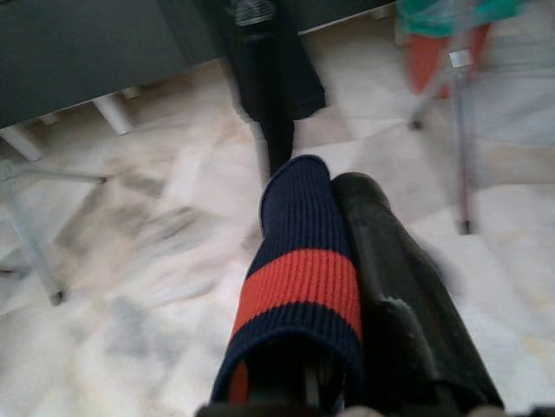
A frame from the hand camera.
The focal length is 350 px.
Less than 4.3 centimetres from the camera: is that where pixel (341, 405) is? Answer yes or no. No
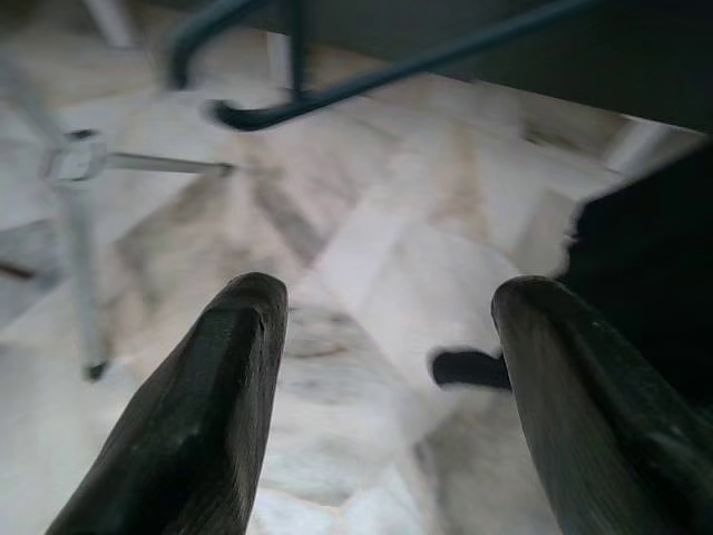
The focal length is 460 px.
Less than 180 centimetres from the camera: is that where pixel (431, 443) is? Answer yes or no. Yes
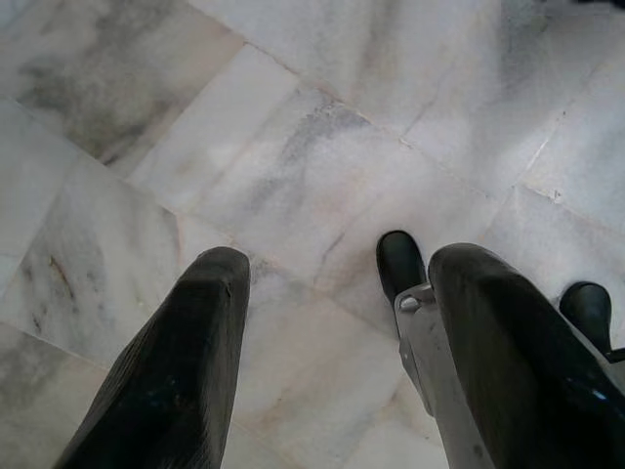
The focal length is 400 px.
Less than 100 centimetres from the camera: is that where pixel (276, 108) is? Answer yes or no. Yes
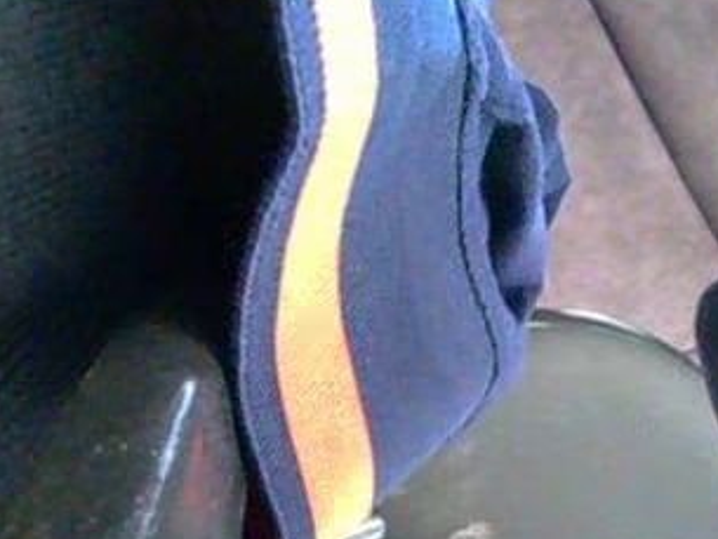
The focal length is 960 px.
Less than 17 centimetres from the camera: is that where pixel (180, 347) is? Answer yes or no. Yes
